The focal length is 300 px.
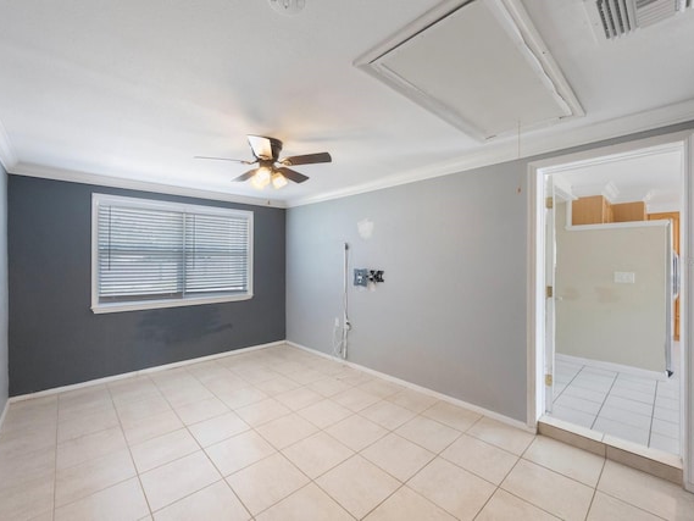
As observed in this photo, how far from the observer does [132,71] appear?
1.51m

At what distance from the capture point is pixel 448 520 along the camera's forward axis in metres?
1.68

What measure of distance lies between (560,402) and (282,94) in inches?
144

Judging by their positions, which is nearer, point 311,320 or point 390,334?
point 390,334

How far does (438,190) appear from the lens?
314cm

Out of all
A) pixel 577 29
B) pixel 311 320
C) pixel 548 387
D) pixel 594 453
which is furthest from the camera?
pixel 311 320

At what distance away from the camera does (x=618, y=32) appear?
129 centimetres

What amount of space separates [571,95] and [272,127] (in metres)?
1.84

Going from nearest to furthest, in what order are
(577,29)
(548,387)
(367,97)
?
(577,29)
(367,97)
(548,387)

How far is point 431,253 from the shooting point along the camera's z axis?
3197 millimetres

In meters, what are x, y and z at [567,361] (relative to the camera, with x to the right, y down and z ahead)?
(3.00, 1.38, 4.25)

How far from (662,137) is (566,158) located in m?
0.50

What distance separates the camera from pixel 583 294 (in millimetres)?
4189

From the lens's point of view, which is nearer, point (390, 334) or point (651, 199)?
point (390, 334)

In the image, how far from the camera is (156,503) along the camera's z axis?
1736 millimetres

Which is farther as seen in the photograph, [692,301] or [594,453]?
[594,453]

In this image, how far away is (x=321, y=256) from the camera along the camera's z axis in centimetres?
448

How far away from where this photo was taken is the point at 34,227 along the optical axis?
2.99 meters

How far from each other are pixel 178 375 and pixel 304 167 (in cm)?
292

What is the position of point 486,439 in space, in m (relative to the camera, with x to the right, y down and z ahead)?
(1.09, 1.41, 2.44)

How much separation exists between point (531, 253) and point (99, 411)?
4088 mm

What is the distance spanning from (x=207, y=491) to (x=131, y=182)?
132 inches

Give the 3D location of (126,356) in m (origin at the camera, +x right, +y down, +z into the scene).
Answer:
(-2.63, 1.15, 3.55)
